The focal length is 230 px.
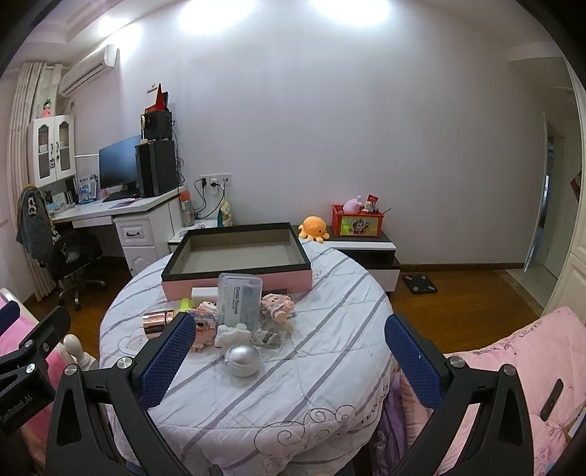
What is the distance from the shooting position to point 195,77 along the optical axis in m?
1.189

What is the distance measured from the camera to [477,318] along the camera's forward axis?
3.901ft

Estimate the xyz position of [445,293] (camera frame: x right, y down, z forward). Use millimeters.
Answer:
(1266, 347, 1485)

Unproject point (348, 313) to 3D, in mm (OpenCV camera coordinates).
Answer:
(101, 105, 361)

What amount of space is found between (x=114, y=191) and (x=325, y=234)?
1.828 meters

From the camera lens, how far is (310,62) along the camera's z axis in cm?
115.1

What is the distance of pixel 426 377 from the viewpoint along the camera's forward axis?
6.3 cm

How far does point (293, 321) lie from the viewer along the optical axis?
1.147ft

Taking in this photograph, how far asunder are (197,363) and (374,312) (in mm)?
291

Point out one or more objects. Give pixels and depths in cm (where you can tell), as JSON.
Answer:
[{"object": "low cabinet", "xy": [366, 249], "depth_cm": 131.2}, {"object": "small doll", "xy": [278, 306], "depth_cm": 33.6}, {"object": "red toy crate", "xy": [357, 222], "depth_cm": 141.7}, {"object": "clear plastic case", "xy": [240, 300]}, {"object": "rose-gold cylinder", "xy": [156, 321], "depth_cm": 28.3}, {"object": "small glass jar", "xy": [269, 335]}]

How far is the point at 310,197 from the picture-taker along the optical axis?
158.1 cm

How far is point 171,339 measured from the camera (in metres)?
0.080

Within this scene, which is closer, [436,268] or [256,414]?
[256,414]

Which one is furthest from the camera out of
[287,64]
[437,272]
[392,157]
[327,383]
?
[437,272]

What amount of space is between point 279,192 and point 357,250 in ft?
2.224

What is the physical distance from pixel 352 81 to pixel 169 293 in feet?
5.395

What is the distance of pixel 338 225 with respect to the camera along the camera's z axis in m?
1.434

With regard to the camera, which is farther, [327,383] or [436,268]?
[436,268]
